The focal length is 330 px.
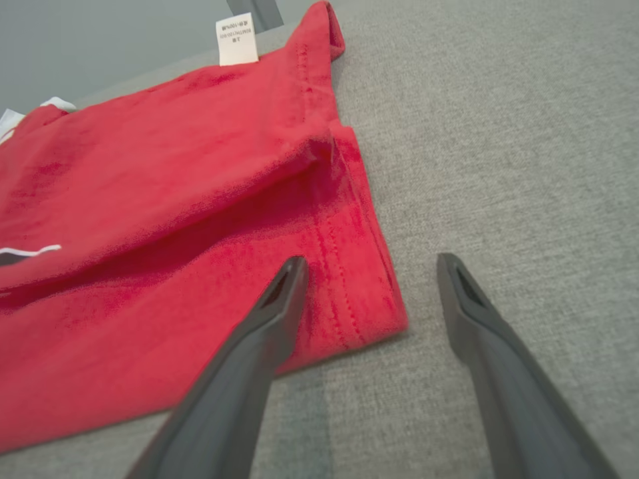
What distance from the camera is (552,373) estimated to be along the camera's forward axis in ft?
0.256

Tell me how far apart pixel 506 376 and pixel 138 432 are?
0.109 m

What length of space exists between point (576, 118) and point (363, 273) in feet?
0.350

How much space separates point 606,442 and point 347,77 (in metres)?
0.188

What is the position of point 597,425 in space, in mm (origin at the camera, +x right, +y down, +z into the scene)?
(67, 45, 70)

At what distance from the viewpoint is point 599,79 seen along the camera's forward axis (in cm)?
12.6

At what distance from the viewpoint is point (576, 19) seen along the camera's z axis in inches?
6.20

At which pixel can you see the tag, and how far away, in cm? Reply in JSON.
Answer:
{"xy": [237, 38], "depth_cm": 22.1}

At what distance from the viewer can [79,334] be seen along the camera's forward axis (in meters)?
0.129

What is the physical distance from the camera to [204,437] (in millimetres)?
60

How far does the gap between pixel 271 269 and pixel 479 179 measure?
8.2cm

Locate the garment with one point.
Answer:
(166, 199)

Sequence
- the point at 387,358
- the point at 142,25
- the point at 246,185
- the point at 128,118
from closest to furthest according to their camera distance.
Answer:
the point at 387,358 < the point at 246,185 < the point at 128,118 < the point at 142,25

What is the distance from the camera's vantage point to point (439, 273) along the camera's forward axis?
0.314ft

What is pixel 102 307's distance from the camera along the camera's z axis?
0.432 ft

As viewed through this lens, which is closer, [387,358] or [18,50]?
[387,358]

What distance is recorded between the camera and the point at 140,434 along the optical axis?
0.351 feet

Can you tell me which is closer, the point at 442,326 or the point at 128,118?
the point at 442,326

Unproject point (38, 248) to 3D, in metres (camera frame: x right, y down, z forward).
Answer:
(-0.133, 0.004, 0.168)
